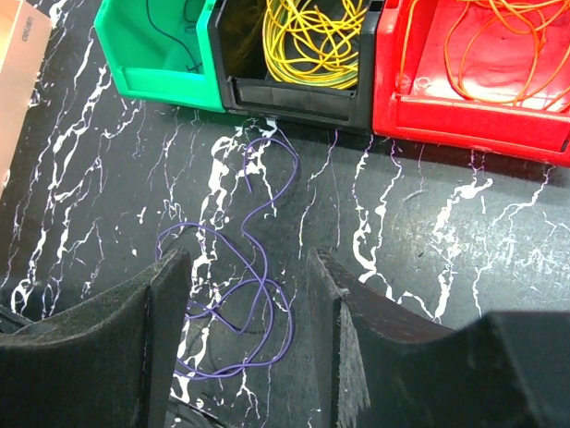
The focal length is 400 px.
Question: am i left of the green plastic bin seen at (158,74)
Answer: no

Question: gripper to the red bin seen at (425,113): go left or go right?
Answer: To line up with the red bin seen at (425,113), the gripper must shift right.

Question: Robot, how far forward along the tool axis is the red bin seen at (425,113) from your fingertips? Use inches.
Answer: Projected onto the approach axis, the distance from the fingertips to the red bin seen at (425,113) comes to 4.4 in.

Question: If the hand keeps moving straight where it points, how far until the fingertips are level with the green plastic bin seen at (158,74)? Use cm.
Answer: The approach depth from the fingertips to the green plastic bin seen at (158,74) is about 22.3 cm.

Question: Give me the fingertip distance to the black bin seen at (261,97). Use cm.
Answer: Measured from the fingertips, the black bin seen at (261,97) is 17.6 cm away.

